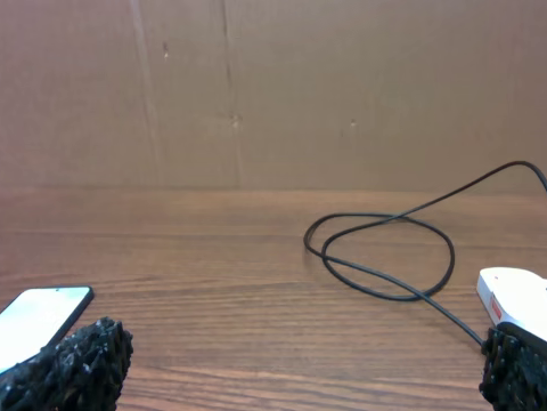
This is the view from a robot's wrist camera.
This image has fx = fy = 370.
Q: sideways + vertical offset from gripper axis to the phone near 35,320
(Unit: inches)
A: Left: 10.5 in and down: 6.9 in
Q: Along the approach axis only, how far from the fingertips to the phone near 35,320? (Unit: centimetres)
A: Around 19.9 cm
